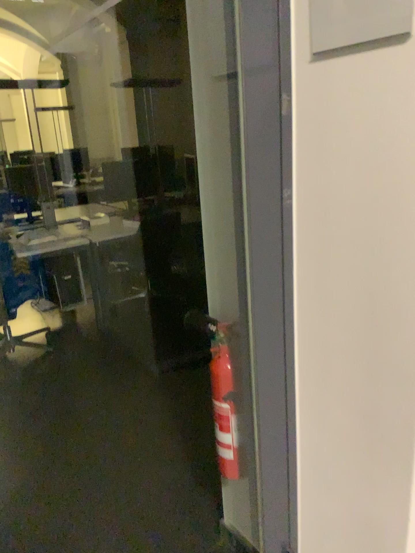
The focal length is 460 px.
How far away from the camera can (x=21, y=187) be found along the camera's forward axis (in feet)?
13.9

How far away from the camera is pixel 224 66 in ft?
3.32

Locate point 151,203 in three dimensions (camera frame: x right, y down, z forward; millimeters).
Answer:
(-523, -638, 4348)

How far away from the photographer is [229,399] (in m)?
1.31

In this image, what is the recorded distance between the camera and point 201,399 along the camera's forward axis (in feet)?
8.59

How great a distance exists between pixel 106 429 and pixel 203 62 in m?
1.90

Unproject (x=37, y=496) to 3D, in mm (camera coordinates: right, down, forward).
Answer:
(-731, 976, 1979)

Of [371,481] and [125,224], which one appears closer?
[371,481]

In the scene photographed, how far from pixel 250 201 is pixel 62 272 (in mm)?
2914

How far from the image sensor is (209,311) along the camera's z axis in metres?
1.45

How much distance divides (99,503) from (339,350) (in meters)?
1.41

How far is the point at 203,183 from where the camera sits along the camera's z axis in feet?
4.61

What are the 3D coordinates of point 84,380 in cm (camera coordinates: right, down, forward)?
(-78, 70, 292)

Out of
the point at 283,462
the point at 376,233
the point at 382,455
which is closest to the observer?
the point at 376,233

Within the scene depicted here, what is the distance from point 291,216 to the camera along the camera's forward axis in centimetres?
105

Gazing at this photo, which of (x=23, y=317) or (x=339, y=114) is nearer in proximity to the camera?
(x=339, y=114)

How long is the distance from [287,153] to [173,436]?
1.74 m

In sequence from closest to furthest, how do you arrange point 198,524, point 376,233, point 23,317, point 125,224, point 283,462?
point 376,233, point 283,462, point 198,524, point 23,317, point 125,224

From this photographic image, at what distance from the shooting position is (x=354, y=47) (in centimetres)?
84

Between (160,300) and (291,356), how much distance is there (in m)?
3.05

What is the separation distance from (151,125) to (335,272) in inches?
154

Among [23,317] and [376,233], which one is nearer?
[376,233]

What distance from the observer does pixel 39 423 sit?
98.0 inches
